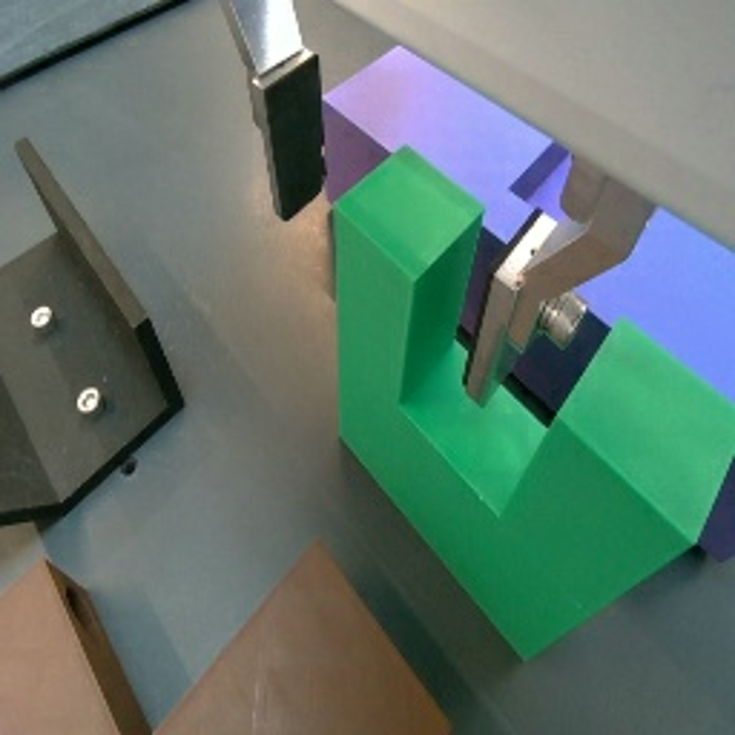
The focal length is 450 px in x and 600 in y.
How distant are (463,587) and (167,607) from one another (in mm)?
115

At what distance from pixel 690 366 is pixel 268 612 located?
159 millimetres

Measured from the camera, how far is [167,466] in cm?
19.6

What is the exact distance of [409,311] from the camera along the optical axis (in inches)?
4.71

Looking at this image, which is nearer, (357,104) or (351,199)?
(351,199)

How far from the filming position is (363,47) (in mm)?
356

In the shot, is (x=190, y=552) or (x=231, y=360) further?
(x=231, y=360)

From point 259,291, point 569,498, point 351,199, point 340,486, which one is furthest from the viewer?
point 259,291

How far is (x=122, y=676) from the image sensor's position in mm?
156

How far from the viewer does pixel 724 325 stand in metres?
0.166

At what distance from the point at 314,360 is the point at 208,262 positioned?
80 mm

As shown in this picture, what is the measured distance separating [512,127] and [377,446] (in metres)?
0.137

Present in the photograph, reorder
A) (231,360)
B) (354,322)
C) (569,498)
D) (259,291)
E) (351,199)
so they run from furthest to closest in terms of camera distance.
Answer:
(259,291) > (231,360) > (354,322) > (351,199) > (569,498)

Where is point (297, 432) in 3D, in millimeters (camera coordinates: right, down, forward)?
(-28, 22, 205)

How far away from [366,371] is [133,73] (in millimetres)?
301

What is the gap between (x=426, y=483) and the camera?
0.158m

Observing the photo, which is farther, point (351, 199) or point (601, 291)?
point (601, 291)

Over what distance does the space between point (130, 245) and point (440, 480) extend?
20.7 cm

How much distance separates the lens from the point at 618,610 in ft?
0.568

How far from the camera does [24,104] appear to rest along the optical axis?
1.032 ft

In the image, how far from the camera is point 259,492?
19.2cm

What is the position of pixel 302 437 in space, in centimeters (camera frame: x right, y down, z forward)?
(-2.6, 2.4, 20.4)

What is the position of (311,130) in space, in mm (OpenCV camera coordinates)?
(-15, -57, 143)
